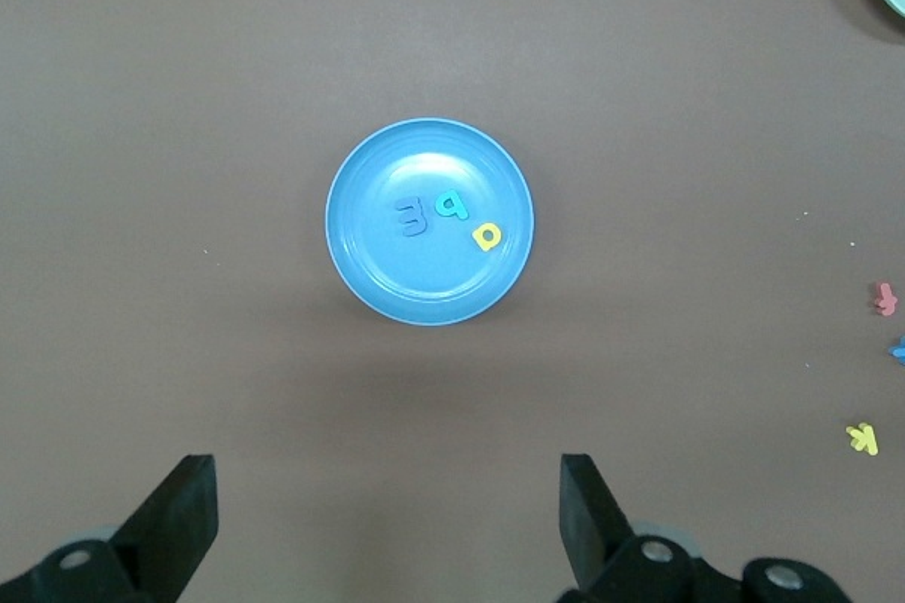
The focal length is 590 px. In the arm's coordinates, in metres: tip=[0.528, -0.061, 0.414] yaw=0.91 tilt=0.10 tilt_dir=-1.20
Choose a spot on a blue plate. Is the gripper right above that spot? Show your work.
Blue plate: pixel (430, 204)
Going straight down, the gripper lands at: (437, 240)
Error right in the picture ~ -0.006 m
Error up in the picture ~ 0.035 m
Picture right, in the arm's axes = (cos(yaw), sin(yaw)) = (cos(0.91), sin(0.91)) = (0.614, 0.790)
Picture up, in the arm's axes = (-sin(yaw), cos(yaw)) = (-0.790, 0.614)
Move = error right * picture right + error up * picture up = -0.006 * (0.614, 0.790) + 0.035 * (-0.790, 0.614) = (-0.031, 0.017) m
New position = tip + move = (0.528, -0.061) + (-0.031, 0.017) = (0.497, -0.044) m
Length of the move = sqrt((-0.031)**2 + 0.017**2) = 0.035 m
Lined up (within 0.02 m)? 0.035 >= 0.02, so no
